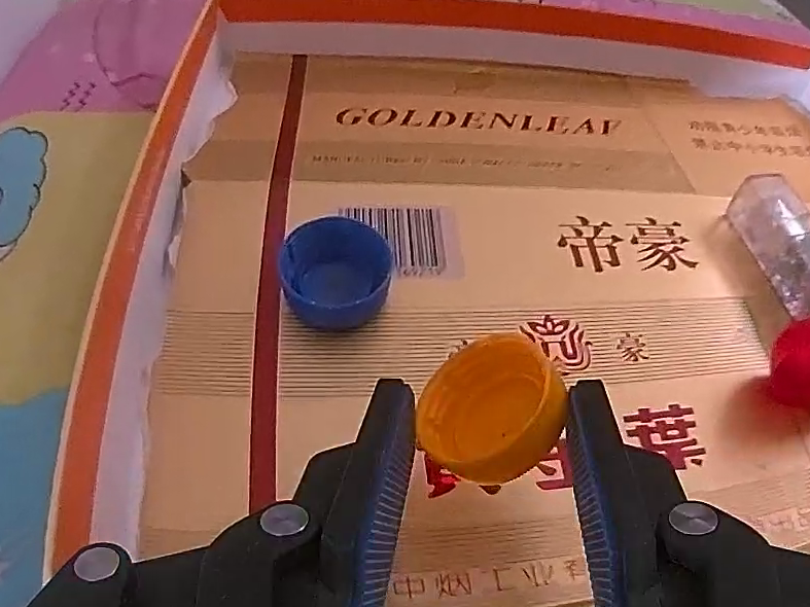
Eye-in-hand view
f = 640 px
[request] If the gripper always grabs whichever remaining object is closest to the camera, would it grab the orange-rimmed box lid at column 507, row 10 earlier than the blue cap at column 335, row 273?
[A] yes [B] no
[reply] [B] no
[request] Hauling the yellow-orange bottle cap at column 492, row 420 over to the blue cap at column 335, row 273, which side of the yellow-orange bottle cap at column 492, row 420 is the trailing side, left or right?
[A] left [B] right
[reply] [B] right
[request] If the orange-rimmed box lid at column 507, row 10 is struck on the side facing away from the blue cap at column 335, row 273, which way does it get knocked from the camera's view, left or right?
[A] left [B] right
[reply] [A] left
[request] Which of the yellow-orange bottle cap at column 492, row 420 or the orange-rimmed box lid at column 507, row 10 could a straight wire from the camera reach using the shorter length?
[A] the orange-rimmed box lid [B] the yellow-orange bottle cap
[reply] [B] the yellow-orange bottle cap
